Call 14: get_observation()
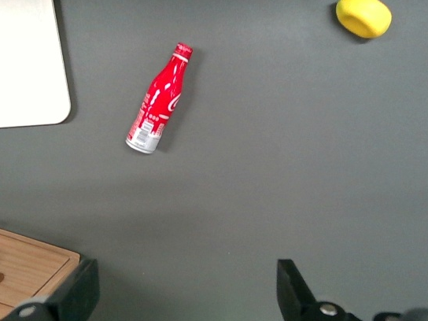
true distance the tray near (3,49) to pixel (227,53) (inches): 15
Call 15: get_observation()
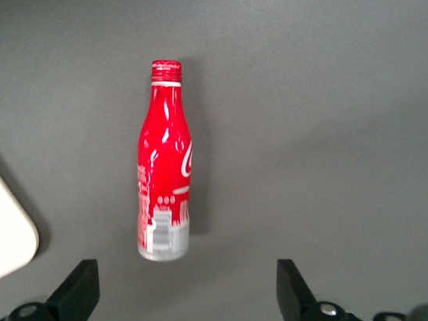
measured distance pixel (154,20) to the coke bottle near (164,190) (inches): 6
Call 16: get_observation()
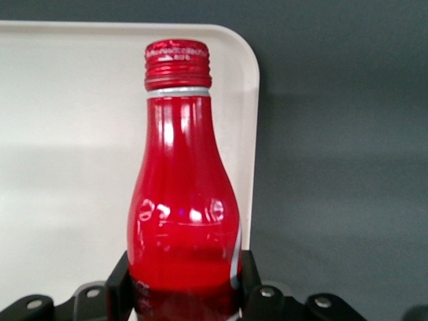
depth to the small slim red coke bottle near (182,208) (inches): 4
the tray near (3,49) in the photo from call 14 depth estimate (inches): 20
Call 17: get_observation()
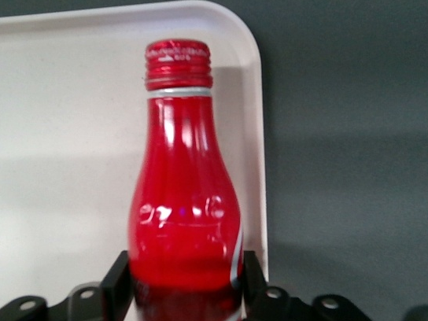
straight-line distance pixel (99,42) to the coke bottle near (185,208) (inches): 5
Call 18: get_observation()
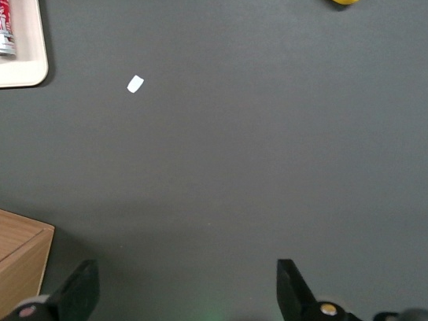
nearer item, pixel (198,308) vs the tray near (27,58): tray near (27,58)
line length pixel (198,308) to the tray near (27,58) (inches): 22
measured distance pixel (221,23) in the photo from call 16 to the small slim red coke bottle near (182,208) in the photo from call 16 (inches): 6
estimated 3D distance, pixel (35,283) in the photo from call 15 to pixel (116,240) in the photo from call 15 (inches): 4
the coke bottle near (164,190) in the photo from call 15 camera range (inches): 11
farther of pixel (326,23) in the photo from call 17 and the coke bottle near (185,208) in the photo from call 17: pixel (326,23) in the photo from call 17
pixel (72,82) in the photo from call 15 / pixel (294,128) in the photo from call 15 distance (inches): 9
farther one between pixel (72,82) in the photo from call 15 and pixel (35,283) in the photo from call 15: pixel (35,283) in the photo from call 15
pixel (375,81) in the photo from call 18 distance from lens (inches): 21
